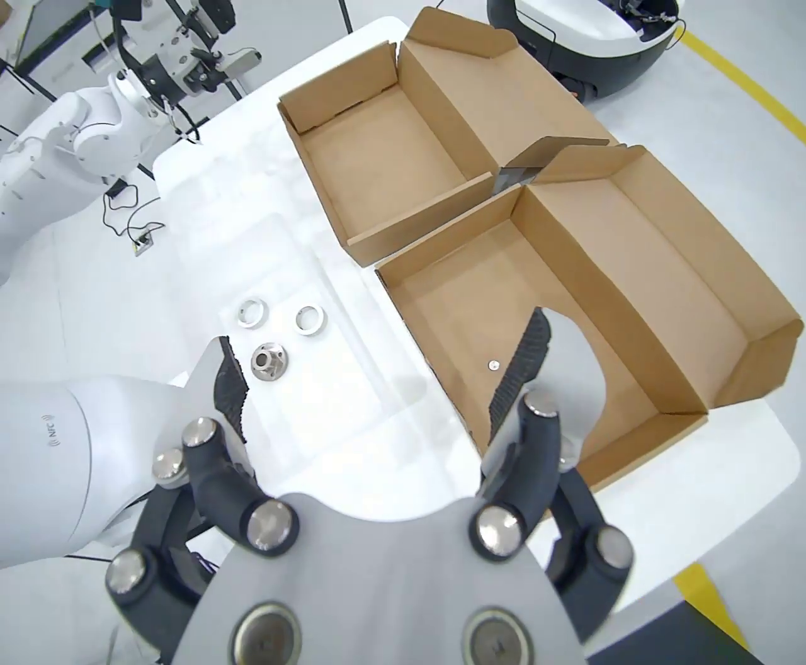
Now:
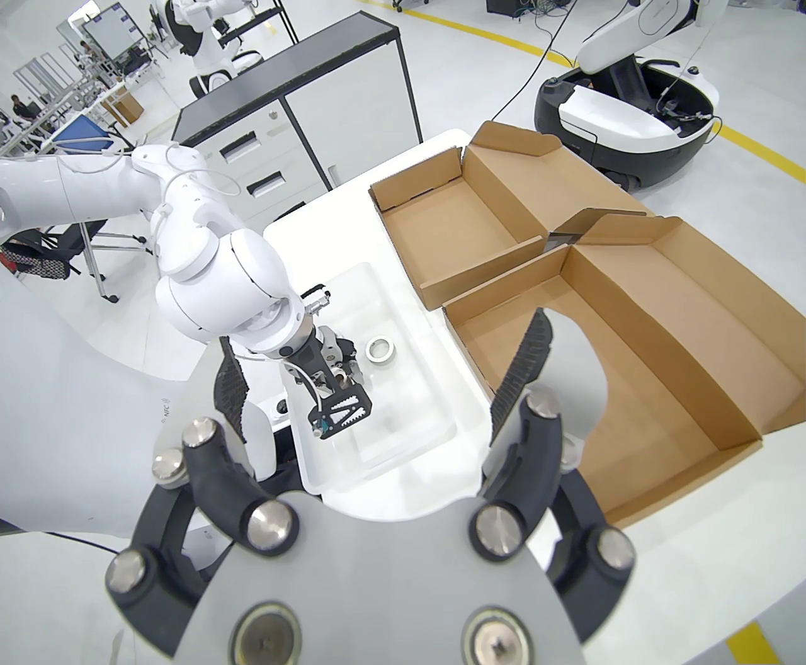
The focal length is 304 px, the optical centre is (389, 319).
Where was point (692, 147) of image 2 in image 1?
[653, 53]
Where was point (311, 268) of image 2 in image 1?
[215, 218]
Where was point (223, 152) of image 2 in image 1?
[81, 60]
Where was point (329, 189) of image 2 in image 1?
[236, 98]
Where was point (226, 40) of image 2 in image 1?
out of view
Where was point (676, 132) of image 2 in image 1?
[639, 35]
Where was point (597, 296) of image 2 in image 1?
[550, 247]
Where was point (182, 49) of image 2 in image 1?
out of view
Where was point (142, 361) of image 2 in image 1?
[57, 323]
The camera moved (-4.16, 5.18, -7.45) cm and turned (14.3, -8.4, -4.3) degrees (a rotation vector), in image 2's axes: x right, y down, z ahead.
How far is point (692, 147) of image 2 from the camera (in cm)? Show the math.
In image 1: (653, 53)
Lens distortion: too large to triangulate
Estimated depth ≈ 116.6 cm
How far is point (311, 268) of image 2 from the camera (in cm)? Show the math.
In image 1: (215, 218)
Lens distortion: small
Corrected for the turn = (215, 218) rotated by (-14.3, 8.4, 4.3) degrees = (281, 292)
Disparity in x = 281 − 311 = -30 px
Pixels from centre = 281 − 389 = -108 px
Depth = (focal length × move right − pixels from centre × move ahead) ÷ disparity = (304 × (-4.16) − (-108) × (-7.45)) ÷ (-30) = (-1264.64 − 804.6) ÷ (-30) = -2069.24 ÷ (-30) = 69.0 cm
